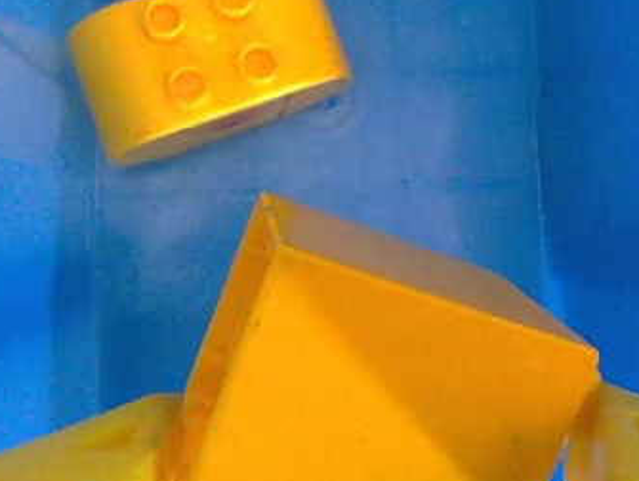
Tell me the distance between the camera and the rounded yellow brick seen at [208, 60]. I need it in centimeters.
16.5 centimeters
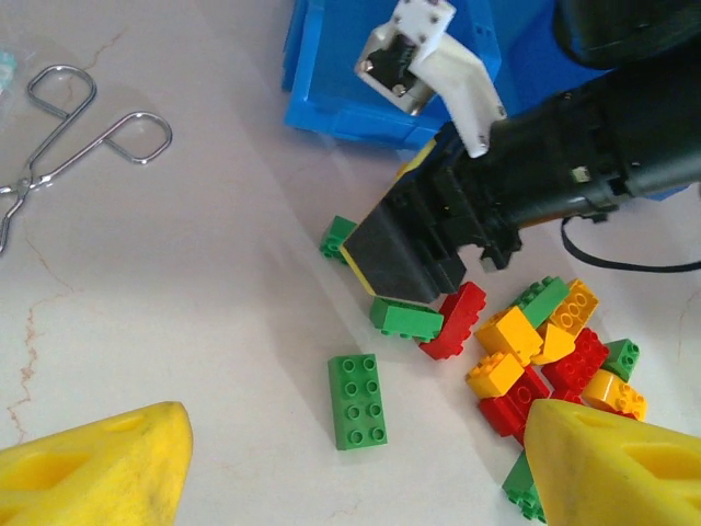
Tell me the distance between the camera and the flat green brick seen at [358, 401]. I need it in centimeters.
30.2 centimeters
